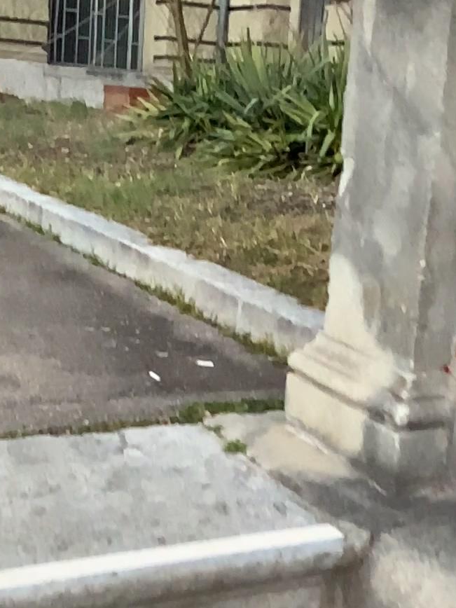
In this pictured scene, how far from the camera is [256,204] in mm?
4442

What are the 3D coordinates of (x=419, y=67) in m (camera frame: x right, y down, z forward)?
(0.34, -0.42, 1.94)

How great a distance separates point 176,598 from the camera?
1677 millimetres

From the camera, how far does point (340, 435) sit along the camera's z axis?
2.10m

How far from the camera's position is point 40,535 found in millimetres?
1713

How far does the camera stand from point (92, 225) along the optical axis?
14.3 feet

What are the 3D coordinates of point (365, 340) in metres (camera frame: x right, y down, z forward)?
(0.26, 0.07, 2.06)

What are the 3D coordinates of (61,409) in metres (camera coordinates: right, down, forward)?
(-0.34, 0.22, 2.32)

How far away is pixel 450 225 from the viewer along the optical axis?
1.95 meters

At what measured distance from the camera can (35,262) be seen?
13.0 feet

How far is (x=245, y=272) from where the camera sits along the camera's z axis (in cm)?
346

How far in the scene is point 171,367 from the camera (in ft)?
8.78
